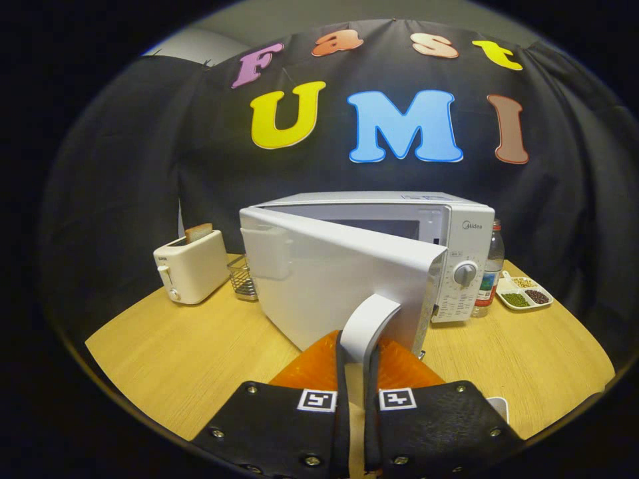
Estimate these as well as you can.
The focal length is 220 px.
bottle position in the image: (490,270)
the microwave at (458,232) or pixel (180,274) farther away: pixel (180,274)
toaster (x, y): (190,266)
